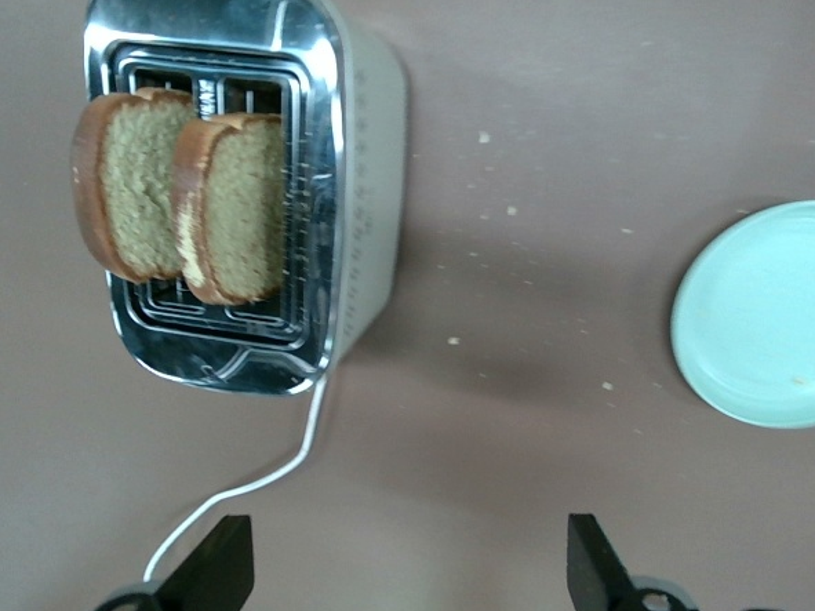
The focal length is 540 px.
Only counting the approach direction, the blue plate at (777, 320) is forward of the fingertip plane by 29.8 cm.
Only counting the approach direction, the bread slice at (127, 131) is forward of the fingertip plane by 12.4 cm.
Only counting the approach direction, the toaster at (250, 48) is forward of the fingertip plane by 13.1 cm.
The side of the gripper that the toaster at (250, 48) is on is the left.
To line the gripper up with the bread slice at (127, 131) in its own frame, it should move 15.5 cm left and 15.1 cm up.
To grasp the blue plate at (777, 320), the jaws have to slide right.
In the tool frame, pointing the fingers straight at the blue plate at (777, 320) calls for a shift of 29.5 cm right and 3.9 cm up.
